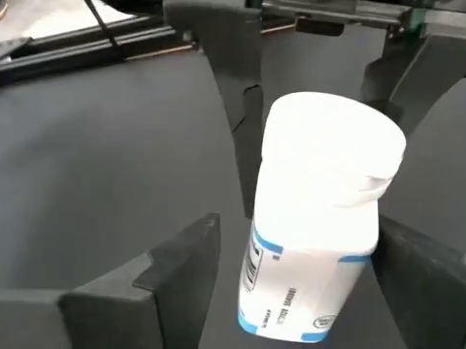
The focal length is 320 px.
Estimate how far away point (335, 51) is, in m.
0.327
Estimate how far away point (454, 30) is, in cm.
9.7
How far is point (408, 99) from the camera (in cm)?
10.9
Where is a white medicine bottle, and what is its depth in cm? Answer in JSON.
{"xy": [324, 205], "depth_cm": 8.5}
